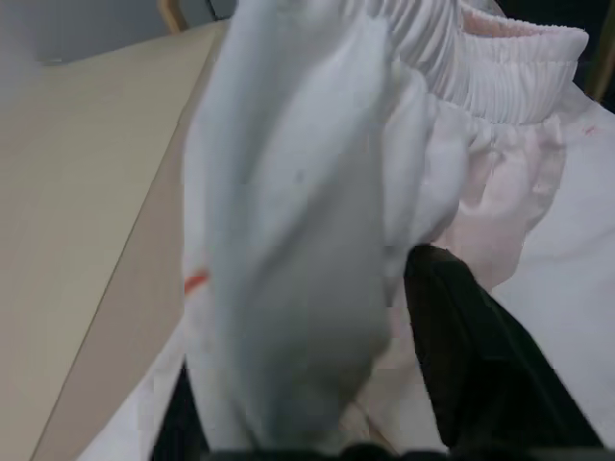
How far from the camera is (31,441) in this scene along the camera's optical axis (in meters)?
0.242

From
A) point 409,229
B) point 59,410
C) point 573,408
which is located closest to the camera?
point 573,408

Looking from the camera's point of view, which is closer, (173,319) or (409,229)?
(409,229)

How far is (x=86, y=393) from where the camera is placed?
25.2 centimetres

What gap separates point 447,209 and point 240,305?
0.054m

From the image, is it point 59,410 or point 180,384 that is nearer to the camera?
point 180,384

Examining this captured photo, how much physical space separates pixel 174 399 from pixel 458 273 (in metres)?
0.061

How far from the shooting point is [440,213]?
9.0 cm

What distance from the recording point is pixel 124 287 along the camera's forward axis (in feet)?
1.011

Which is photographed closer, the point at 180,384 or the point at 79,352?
the point at 180,384

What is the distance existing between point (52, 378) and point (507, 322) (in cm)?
31.1

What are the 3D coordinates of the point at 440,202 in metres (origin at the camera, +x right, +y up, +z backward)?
(0.032, 0.007, -0.091)

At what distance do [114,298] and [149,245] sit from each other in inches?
2.12

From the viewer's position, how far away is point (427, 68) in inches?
4.34

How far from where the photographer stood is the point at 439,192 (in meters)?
0.091

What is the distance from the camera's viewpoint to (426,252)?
82 mm

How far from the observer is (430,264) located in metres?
0.078

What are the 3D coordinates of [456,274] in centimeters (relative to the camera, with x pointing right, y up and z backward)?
(3.0, -0.8, -7.5)

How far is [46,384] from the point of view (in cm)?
26.7

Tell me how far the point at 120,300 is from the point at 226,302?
25.8cm

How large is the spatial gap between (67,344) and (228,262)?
273 millimetres

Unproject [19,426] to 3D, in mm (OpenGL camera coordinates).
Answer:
(-193, -131, -251)

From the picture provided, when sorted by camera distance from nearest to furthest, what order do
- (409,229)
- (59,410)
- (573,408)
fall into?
(573,408)
(409,229)
(59,410)
